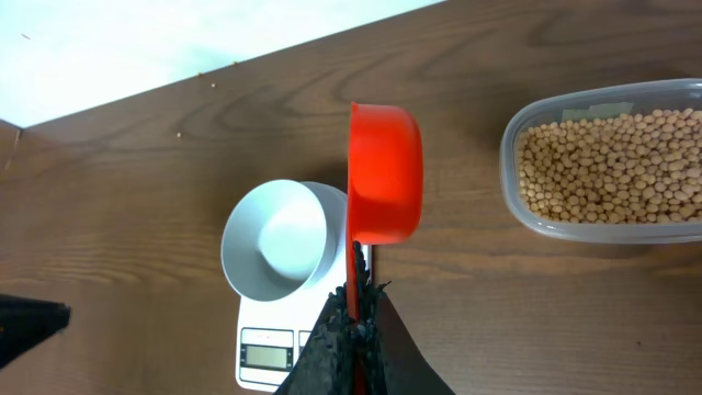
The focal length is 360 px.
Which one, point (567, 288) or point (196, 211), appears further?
point (196, 211)

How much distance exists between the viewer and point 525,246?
0.33 meters

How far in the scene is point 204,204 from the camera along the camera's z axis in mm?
508

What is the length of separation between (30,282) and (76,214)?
13.7 centimetres

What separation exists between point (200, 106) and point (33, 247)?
0.41 metres

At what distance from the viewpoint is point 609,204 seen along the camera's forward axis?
0.27 metres

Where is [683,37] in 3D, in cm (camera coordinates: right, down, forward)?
(31.7, -14.9, 33.4)

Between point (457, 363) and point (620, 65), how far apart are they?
0.33m

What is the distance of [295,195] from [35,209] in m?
0.64

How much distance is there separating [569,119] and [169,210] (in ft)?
1.71

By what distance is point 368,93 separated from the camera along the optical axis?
457 mm

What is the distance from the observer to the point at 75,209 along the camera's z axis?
2.075 ft

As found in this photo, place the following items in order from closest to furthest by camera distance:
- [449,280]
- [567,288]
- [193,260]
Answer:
[567,288] → [449,280] → [193,260]

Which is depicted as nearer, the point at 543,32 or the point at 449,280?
the point at 449,280

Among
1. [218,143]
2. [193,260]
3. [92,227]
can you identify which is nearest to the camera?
[193,260]

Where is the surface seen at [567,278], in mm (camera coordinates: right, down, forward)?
(192, 72, 307)

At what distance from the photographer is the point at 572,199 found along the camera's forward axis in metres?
0.28

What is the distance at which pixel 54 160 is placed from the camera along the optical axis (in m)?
0.71

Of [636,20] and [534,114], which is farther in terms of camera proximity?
[636,20]

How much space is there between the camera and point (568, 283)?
30.6 cm

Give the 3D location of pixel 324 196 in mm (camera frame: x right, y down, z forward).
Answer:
(-24, 2, 364)

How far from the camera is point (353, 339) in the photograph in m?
0.08

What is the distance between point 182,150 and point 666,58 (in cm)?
61.3
